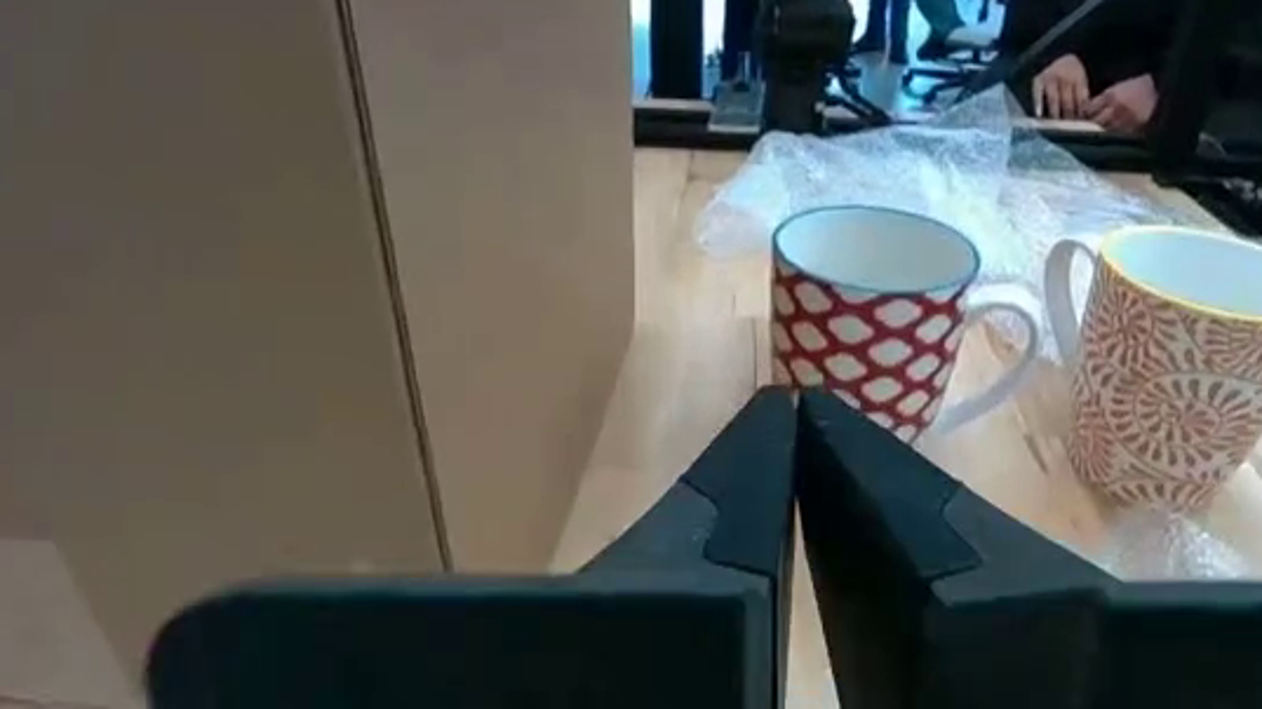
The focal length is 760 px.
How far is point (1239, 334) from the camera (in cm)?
27.7
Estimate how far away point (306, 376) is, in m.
0.162
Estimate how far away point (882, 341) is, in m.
0.294
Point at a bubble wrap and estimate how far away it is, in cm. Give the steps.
Pixel: (967, 170)
Edge pixels: (747, 158), (1162, 206)
Size in the image = √((1162 - 747)² + (206 - 158)²) = 418 px
Actual size ≈ 36.5 cm
Depth = focal length · actual size / size in the image = 760 · 36.5 / 418 = 66.4 cm
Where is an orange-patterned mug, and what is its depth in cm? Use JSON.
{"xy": [1190, 336], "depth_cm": 28.4}
